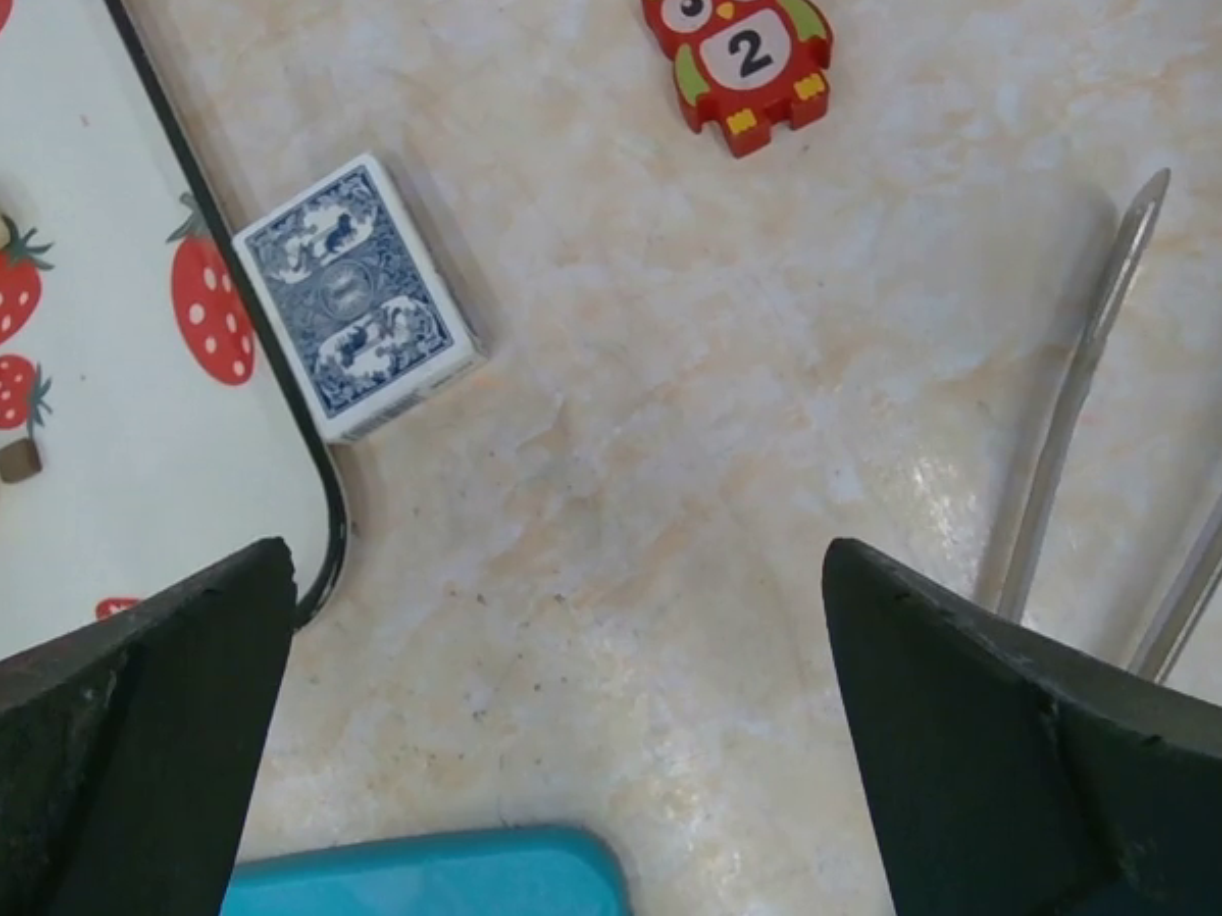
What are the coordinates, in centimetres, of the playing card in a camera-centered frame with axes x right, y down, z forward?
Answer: (-7.5, -3.7, 32.0)
